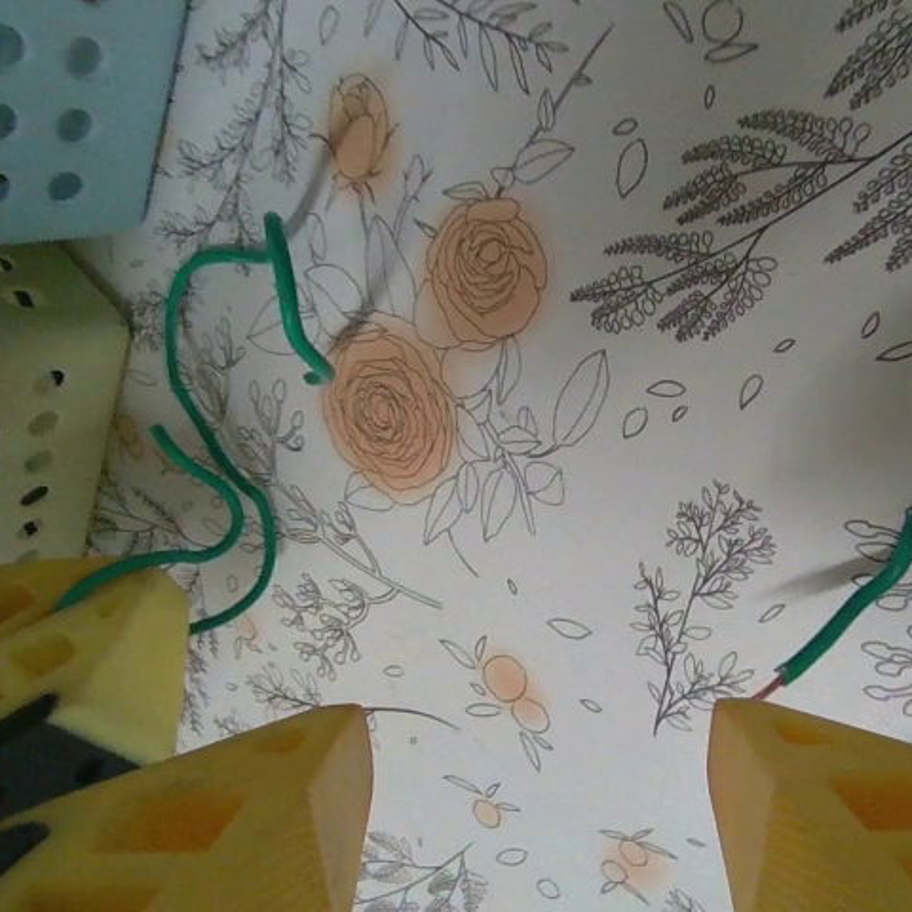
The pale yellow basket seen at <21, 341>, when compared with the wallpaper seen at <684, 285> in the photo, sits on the left.
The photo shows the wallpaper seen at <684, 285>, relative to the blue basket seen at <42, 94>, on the right.
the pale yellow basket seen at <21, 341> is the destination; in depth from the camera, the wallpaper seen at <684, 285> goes farther
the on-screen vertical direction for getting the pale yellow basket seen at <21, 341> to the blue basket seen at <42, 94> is up
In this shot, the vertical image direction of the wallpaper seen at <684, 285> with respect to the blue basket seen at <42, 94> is down.
